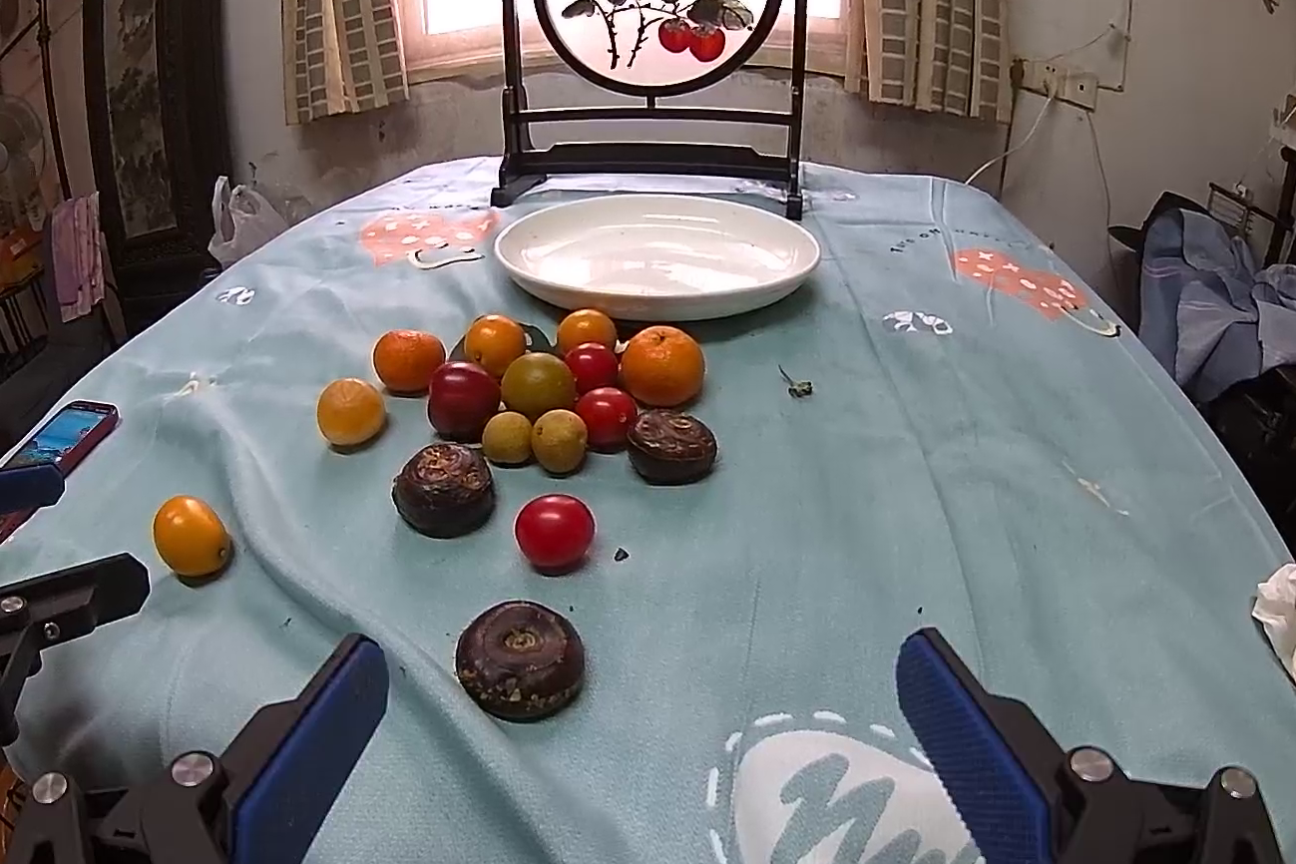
(1) Would the orange fruit at <660, 366> need a longer hook than the dark brown fruit at <522, 658> to pull it in to the camera? Answer in JSON.
Solution: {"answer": "yes"}
(2) In standard image coordinates, where y grows downward, which of the dark brown fruit at <522, 658> or the orange fruit at <660, 366> has the larger y value? Answer in JSON.
Solution: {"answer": "the dark brown fruit"}
